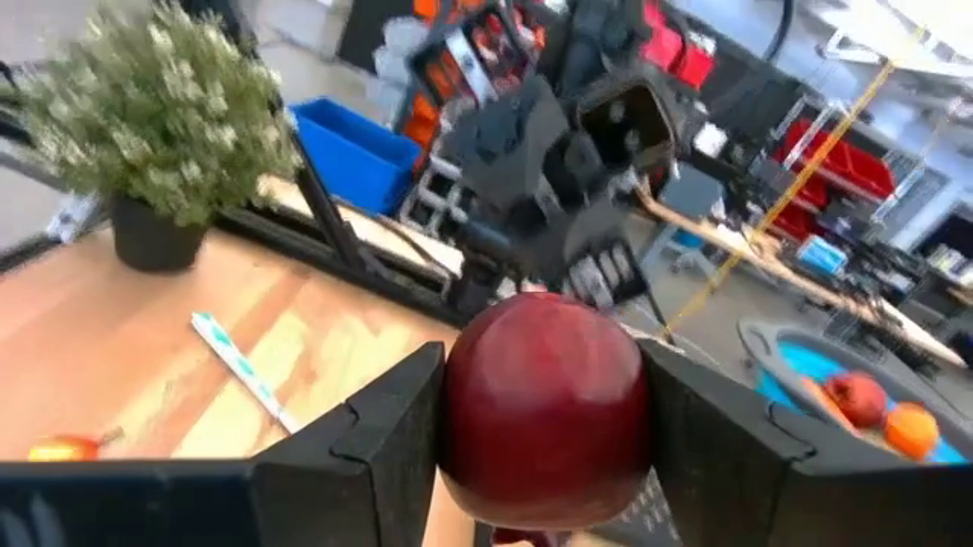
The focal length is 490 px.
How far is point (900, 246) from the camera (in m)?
4.645
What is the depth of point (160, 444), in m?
0.321
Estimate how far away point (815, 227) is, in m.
4.212
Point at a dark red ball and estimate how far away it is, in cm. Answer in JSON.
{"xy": [545, 462], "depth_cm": 8.5}
